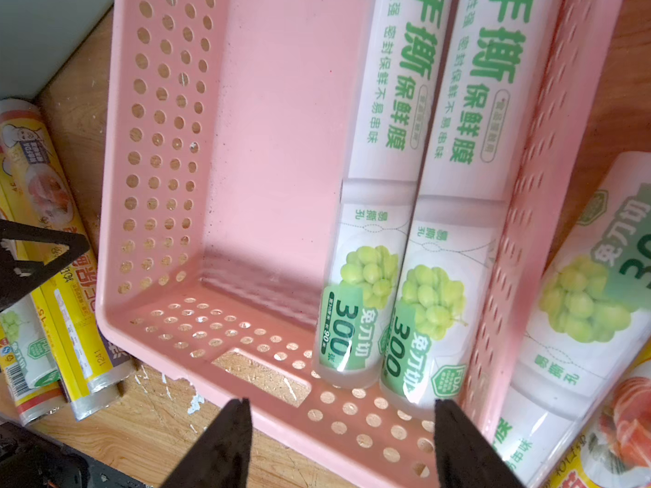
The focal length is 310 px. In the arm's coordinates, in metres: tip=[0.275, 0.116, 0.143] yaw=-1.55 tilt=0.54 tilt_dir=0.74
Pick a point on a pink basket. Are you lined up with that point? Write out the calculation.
Pink basket: at (239, 63)
Going straight down, the gripper lands at: (406, 332)
Gap right in the image ~ -0.148 m
Gap up in the image ~ 0.176 m
Image right, in the arm's axes = (cos(yaw), sin(yaw)) = (cos(-1.55), sin(-1.55)) = (0.021, -1.000)
Image up, in the arm's axes = (-sin(yaw), cos(yaw)) = (1.000, 0.021)
Move = gap right * image right + gap up * image up = -0.148 * (0.021, -1.000) + 0.176 * (1.000, 0.021) = (0.173, 0.152) m
Target = tip + move = (0.275, 0.116) + (0.173, 0.152) = (0.448, 0.268) m
Distance to move = sqrt(0.173**2 + 0.152**2) = 0.230 m
Lined up (within 0.02 m)? 0.230 >= 0.02, so no
